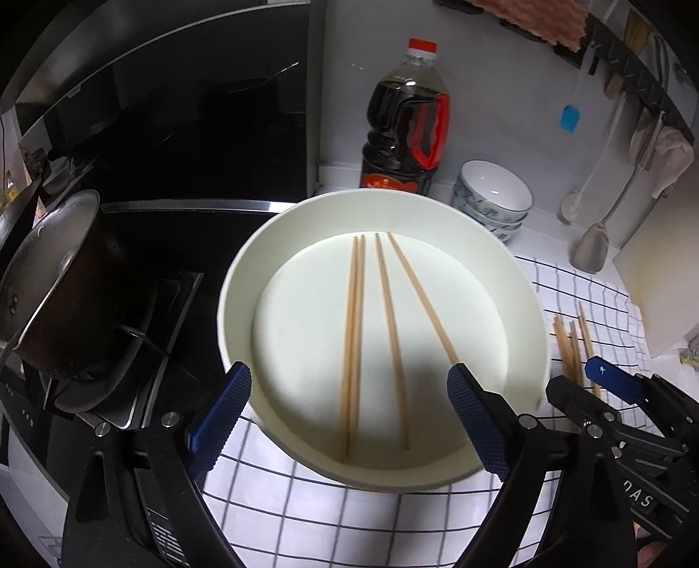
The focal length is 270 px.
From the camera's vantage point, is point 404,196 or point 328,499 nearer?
point 328,499

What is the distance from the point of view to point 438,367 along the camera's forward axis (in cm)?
23.4

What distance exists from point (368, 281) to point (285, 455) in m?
0.190

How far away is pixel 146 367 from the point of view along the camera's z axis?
0.712ft

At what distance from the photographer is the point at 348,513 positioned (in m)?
0.169

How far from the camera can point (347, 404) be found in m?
0.207

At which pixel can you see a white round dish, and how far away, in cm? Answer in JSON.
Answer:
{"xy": [244, 280], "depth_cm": 22.8}

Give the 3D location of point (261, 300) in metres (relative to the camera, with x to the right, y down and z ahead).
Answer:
(-0.089, 0.008, 0.259)

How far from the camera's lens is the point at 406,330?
25.4 centimetres

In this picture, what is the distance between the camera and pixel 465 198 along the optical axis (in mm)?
322

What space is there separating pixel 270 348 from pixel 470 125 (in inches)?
15.84

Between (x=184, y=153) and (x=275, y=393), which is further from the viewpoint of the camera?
(x=184, y=153)

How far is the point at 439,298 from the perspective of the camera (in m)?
0.280

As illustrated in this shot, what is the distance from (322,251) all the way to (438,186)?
0.763 ft

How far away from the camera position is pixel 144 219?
0.365 meters

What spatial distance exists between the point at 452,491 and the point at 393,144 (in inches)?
14.41

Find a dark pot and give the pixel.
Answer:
[52, 280]

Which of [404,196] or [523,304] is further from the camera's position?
[404,196]

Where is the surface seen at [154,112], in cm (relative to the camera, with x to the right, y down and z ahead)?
(-28.4, -26.1, 24.5)
